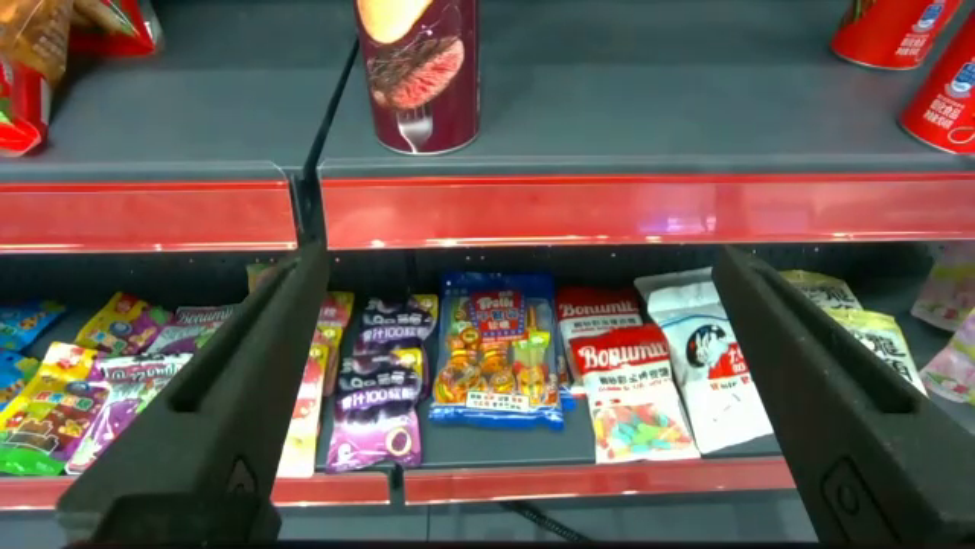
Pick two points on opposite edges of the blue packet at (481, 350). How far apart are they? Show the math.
Real size ≈ 14.9 cm
Edge pixels: (441, 349), (555, 352)
Apparent size = √((555 − 441)² + (352 − 349)²) = 114 px
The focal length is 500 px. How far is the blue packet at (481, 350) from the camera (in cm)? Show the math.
Depth = focal length × real size / apparent size = 500 × 14.9 / 114 = 65.4 cm
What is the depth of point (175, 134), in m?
0.309
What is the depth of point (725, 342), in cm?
65.1
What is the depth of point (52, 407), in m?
0.596
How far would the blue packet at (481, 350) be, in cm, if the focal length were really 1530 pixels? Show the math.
Depth = focal length × real size / apparent size = 1530 × 14.9 / 114 = 200.0 cm
